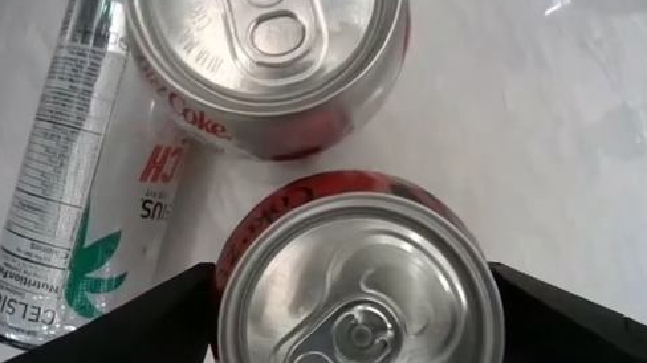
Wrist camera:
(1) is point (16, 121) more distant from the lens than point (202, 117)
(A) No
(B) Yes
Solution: (B)
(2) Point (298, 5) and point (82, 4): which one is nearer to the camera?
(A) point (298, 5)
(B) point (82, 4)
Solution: (A)
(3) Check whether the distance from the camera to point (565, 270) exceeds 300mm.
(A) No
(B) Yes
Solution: (A)
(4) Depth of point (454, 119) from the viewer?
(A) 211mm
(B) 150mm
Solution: (A)
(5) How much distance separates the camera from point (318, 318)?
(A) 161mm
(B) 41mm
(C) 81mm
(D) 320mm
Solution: (C)
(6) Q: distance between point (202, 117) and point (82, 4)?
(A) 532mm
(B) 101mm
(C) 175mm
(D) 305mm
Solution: (B)
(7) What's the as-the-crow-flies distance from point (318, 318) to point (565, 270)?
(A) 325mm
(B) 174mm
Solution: (B)
